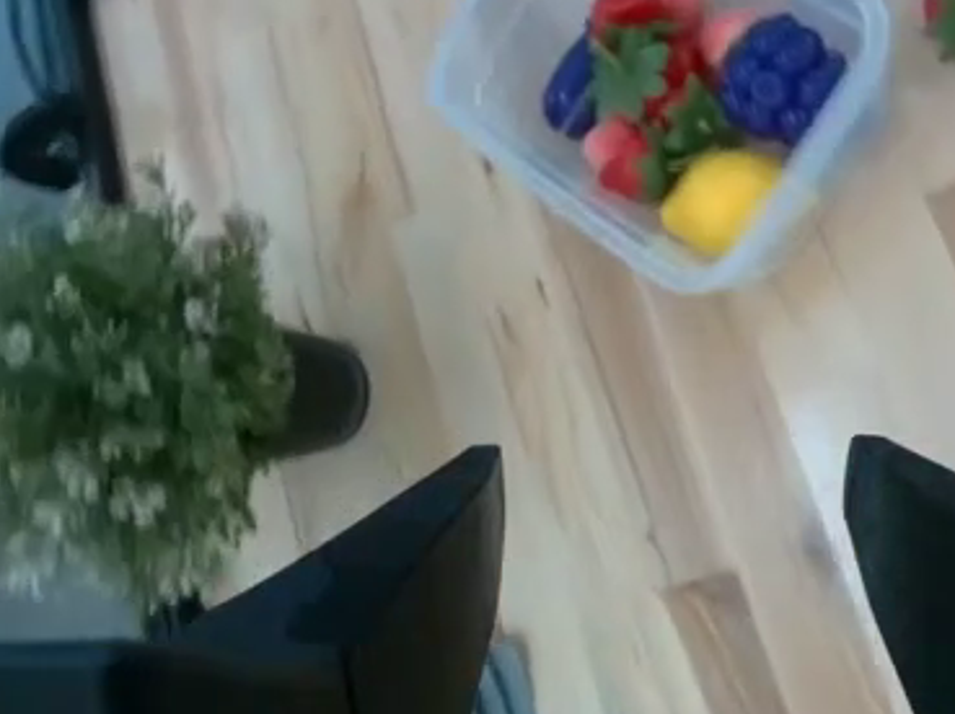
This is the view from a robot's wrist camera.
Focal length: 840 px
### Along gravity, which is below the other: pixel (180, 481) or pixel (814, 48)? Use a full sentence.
Of pixel (180, 481) and pixel (814, 48), pixel (814, 48) is lower.

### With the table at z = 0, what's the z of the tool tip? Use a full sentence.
The tool tip's height over the table is 25.2cm.

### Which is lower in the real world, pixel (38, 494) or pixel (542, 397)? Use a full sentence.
Of pixel (38, 494) and pixel (542, 397), pixel (542, 397) is lower.

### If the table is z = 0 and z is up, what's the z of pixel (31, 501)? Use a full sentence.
Relative to the table, the height of pixel (31, 501) is 18.4cm.

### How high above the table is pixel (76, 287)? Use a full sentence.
Pixel (76, 287) is 17.3cm above the table.

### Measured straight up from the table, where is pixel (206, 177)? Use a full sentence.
Relative to the table, the height of pixel (206, 177) is 0.0cm.

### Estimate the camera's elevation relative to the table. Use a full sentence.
The camera is 35.3cm above the table.

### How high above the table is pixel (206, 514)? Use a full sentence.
Pixel (206, 514) is 12.8cm above the table.

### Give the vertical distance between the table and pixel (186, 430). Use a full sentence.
Relative to the table, the height of pixel (186, 430) is 14.8cm.

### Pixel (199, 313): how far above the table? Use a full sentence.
Pixel (199, 313) is 14.2cm above the table.

